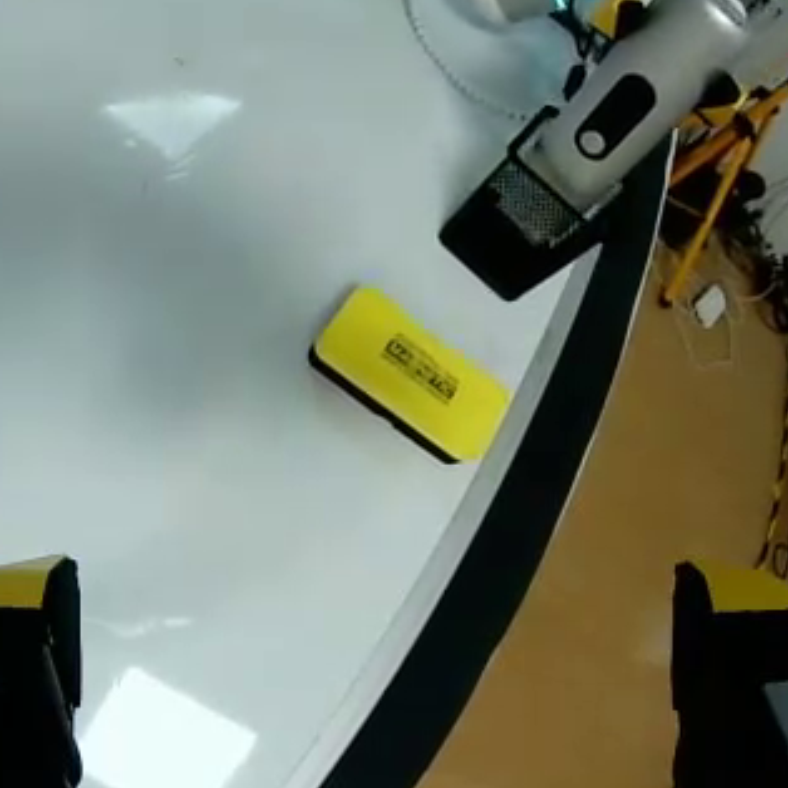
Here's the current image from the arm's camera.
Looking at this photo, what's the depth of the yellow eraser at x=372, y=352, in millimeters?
~277 mm
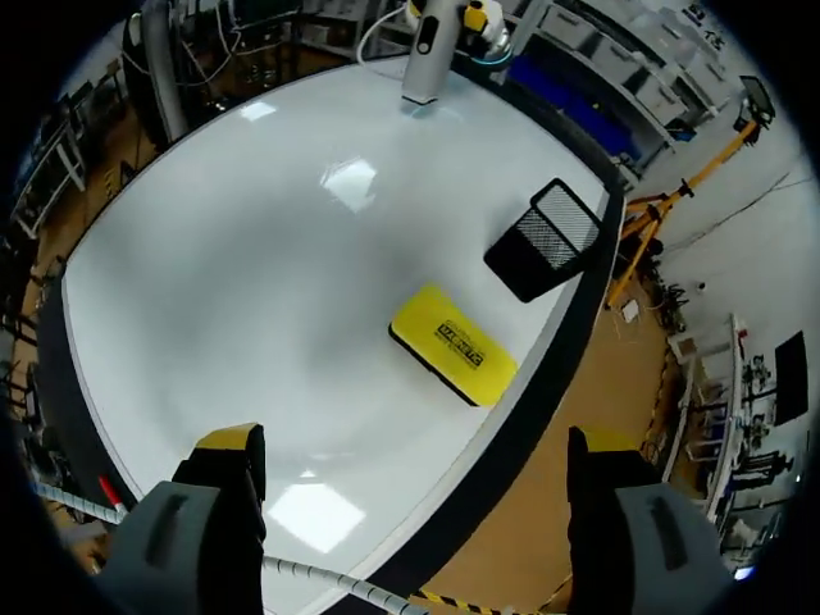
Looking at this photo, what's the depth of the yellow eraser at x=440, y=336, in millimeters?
~211 mm
